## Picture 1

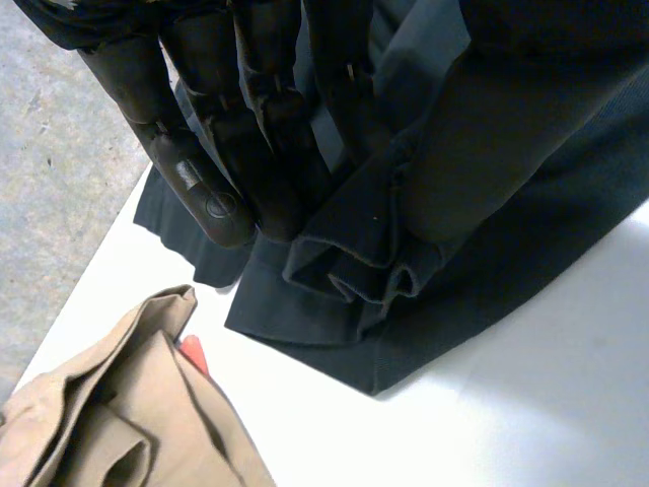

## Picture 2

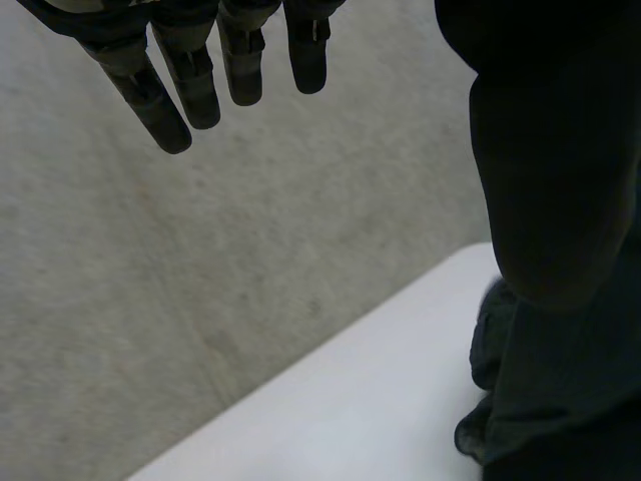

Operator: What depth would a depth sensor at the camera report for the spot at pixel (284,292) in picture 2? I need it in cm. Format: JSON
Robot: {"result_cm": 71.2}
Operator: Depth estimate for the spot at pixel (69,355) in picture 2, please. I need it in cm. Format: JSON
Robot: {"result_cm": 54.3}
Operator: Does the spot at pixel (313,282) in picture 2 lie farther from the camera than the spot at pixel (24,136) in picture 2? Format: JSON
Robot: {"result": true}
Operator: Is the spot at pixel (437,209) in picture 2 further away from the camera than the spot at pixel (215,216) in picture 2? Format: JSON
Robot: {"result": true}
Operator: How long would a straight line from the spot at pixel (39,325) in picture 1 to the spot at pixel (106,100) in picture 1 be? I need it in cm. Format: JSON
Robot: {"result_cm": 32.0}
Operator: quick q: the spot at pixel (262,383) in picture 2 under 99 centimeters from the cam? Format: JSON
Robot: {"result": true}
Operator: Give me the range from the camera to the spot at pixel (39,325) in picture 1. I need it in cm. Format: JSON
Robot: {"result_cm": 54.0}
